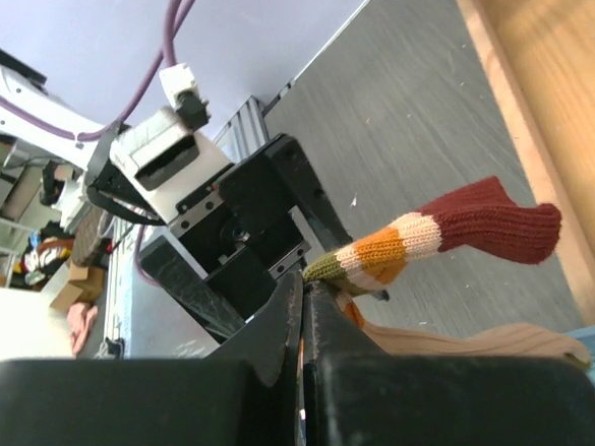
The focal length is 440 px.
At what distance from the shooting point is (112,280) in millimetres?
1083

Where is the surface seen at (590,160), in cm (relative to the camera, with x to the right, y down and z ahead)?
(24.8, -5.3, 36.3)

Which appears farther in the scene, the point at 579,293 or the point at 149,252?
the point at 579,293

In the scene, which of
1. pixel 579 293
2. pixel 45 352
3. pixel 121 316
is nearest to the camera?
pixel 579 293

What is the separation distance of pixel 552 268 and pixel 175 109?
0.319m

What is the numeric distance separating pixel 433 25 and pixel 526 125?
0.271 meters

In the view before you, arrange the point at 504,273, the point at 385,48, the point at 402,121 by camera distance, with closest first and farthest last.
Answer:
the point at 504,273, the point at 402,121, the point at 385,48

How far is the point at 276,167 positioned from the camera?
287mm

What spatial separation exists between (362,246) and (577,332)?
20.2 cm

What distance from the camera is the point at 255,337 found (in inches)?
3.48

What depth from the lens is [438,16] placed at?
1.876 feet

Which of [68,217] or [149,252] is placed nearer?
[149,252]

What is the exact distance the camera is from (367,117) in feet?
1.981

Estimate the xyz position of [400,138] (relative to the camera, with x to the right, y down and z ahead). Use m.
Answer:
(0.128, -0.105, 0.545)

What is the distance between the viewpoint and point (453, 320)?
1.339ft

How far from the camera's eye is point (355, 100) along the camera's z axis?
63.8 cm

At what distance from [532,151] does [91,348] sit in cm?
365.6

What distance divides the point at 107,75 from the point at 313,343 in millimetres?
835

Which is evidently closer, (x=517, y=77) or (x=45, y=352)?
(x=517, y=77)

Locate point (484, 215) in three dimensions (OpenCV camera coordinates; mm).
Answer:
(58, -2, 134)

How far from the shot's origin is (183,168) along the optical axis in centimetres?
28.4

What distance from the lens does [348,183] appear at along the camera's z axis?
1.924ft
